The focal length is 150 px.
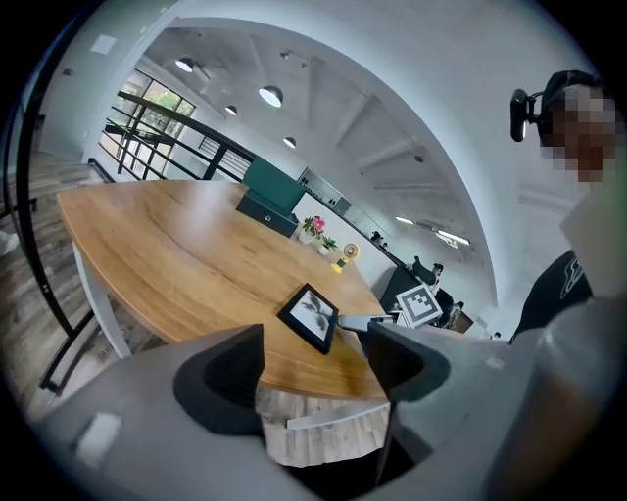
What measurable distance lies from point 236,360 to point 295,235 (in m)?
0.662

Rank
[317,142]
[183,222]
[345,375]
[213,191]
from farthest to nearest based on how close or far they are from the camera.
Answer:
[317,142]
[213,191]
[183,222]
[345,375]

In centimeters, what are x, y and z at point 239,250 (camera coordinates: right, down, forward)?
(-17.8, -0.2, 32.7)

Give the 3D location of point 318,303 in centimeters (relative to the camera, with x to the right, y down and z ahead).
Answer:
(0.9, 12.6, 34.5)

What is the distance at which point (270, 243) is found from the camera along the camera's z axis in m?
0.472

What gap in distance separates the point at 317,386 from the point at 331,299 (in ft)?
0.851

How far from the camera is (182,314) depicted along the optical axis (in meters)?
0.140

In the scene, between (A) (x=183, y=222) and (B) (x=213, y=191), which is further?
(B) (x=213, y=191)

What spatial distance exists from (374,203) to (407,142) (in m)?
3.556

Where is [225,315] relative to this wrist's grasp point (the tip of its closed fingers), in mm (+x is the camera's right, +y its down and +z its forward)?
(-136, 38, 74)

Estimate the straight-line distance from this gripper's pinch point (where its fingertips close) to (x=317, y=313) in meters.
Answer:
0.215

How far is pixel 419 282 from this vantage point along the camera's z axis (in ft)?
4.149

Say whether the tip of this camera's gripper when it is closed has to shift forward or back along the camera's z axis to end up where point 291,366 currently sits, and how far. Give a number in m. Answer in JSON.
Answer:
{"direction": "forward", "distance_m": 0.071}

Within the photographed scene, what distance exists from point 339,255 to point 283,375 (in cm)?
84.3

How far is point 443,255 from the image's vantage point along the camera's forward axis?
400.1 centimetres

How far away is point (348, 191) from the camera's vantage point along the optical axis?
227.93 inches

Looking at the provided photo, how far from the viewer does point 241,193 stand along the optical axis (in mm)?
715

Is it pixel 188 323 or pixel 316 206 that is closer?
pixel 188 323

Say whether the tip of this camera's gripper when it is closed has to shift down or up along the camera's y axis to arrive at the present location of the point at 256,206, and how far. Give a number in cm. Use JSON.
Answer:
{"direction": "up", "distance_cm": 22.1}

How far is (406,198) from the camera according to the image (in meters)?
4.543

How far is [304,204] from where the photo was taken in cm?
102.1

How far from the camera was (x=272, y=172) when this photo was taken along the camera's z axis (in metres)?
0.965

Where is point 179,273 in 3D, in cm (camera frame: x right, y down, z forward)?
(-20.6, 3.3, 17.7)

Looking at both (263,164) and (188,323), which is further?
(263,164)

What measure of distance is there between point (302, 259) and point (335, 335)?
292mm

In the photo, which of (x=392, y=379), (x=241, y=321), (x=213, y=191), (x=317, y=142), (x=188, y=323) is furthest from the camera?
(x=317, y=142)

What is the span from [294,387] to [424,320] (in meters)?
0.224
